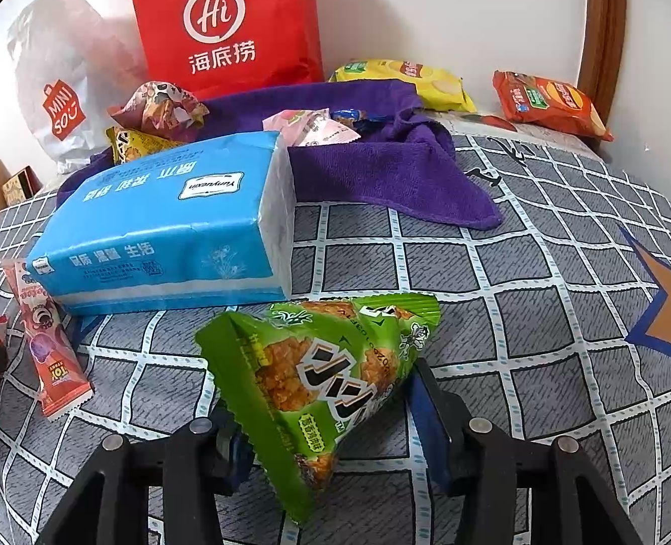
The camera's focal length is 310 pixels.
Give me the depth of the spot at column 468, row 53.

roughly 14.2 inches

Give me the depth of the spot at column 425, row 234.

roughly 6.8 inches

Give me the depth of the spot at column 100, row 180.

roughly 5.6 inches

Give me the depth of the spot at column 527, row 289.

roughly 5.3 inches

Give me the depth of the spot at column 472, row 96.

roughly 16.0 inches

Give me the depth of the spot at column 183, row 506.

roughly 1.8 inches

